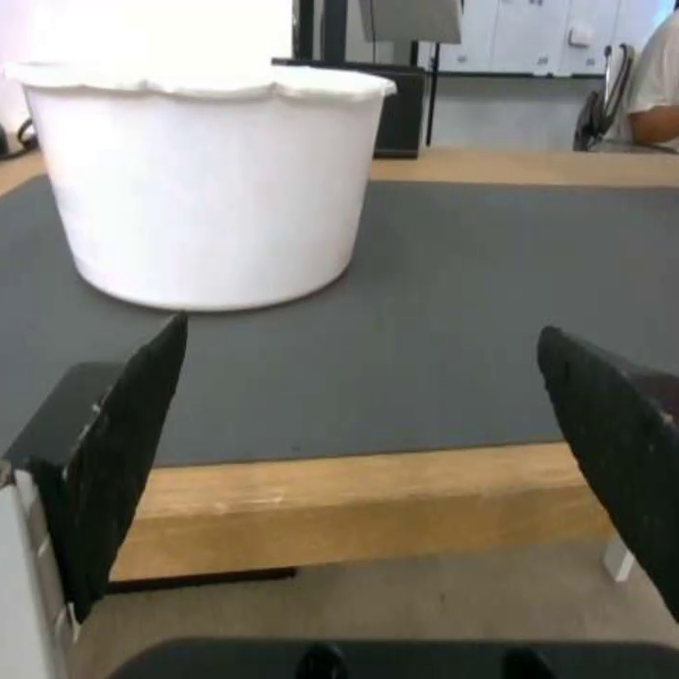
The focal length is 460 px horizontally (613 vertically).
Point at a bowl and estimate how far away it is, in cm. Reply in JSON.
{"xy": [203, 185], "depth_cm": 23.1}
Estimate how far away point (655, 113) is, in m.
1.721
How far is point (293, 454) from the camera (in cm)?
18.0
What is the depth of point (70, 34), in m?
0.684
